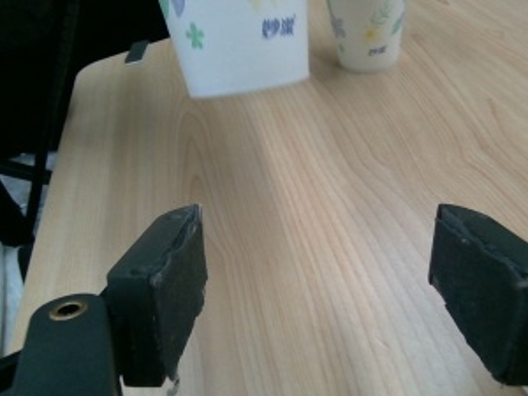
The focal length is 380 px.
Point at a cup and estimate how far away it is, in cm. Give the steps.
Position in the image: (366, 22)
Edge pixels: (335, 36), (400, 36)
Apparent size = 400 - 335 = 65 px
Actual size ≈ 5.3 cm
Distance from the camera = focal length · actual size / apparent size = 380 · 5.3 / 65 = 31.0 cm
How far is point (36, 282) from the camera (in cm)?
25.4
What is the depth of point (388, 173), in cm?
25.5
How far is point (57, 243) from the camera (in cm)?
27.4
